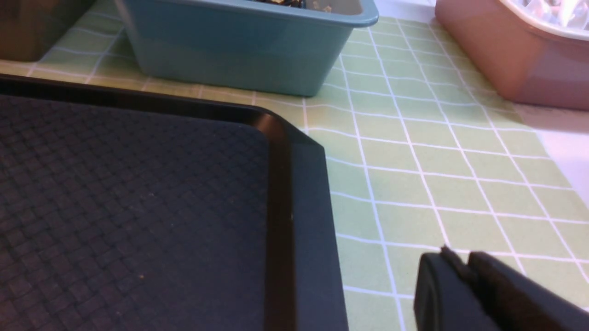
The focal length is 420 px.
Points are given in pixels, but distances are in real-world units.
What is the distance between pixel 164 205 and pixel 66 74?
0.179 meters

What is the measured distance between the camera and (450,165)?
1.186ft

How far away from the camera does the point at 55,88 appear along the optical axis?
0.317m

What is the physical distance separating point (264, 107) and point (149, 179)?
0.457 feet

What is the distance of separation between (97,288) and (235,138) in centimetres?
15.3

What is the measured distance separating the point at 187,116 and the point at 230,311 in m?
0.176

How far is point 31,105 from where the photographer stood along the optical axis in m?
0.309

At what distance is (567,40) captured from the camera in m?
0.401

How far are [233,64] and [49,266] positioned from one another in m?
0.215

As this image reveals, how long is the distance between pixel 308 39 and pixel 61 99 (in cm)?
19.8

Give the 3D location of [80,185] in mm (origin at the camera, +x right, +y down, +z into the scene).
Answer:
(-139, 8, 262)

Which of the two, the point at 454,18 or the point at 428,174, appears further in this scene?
the point at 454,18

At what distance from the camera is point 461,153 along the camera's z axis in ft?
1.234

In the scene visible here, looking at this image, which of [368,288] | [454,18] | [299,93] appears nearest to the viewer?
[368,288]

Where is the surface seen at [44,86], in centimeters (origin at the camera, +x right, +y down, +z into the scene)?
(-19.4, -6.6, 31.5)

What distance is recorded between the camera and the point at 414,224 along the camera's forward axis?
0.986 ft

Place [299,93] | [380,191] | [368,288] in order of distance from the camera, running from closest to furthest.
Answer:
[368,288]
[380,191]
[299,93]

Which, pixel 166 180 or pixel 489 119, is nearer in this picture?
pixel 166 180

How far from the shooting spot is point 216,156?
30.7 centimetres

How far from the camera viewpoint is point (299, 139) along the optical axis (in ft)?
1.030

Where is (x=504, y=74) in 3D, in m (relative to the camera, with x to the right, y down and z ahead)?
(0.223, -0.110, 0.465)

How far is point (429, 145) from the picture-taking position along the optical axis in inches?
14.91
